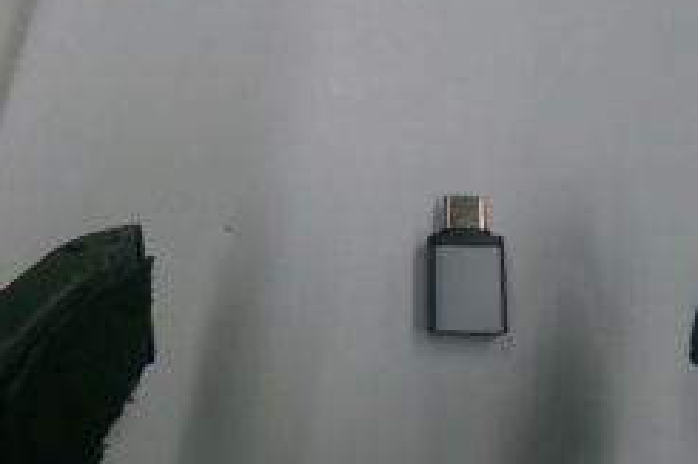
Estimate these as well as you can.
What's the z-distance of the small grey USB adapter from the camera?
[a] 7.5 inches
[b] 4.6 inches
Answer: b
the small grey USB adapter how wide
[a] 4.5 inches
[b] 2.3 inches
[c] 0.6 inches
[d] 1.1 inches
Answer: c
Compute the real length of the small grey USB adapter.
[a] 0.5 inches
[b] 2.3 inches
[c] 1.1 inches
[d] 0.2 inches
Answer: c
